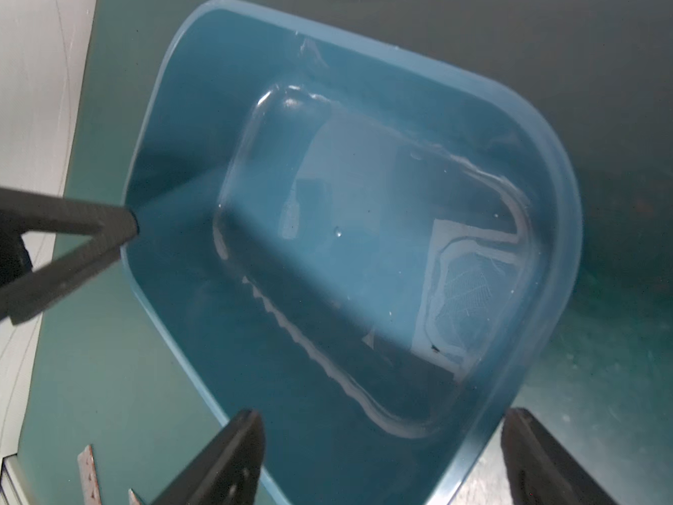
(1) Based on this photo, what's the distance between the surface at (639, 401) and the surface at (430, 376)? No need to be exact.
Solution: 8 cm
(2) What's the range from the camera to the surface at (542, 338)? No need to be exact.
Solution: 9 cm
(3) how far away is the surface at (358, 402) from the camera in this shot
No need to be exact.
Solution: 18 cm
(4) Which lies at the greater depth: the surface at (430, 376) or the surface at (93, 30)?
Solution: the surface at (93, 30)
